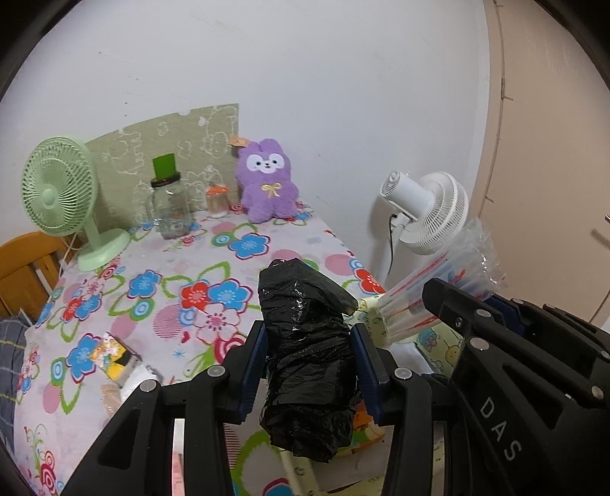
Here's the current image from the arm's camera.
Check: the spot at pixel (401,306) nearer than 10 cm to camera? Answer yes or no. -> no
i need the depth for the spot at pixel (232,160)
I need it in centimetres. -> 56.0 cm
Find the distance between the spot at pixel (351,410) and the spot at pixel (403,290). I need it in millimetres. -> 98 mm
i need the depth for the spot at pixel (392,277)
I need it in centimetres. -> 111.9 cm
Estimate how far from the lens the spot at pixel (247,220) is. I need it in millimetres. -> 540 mm
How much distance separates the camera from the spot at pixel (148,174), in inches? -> 19.0 in
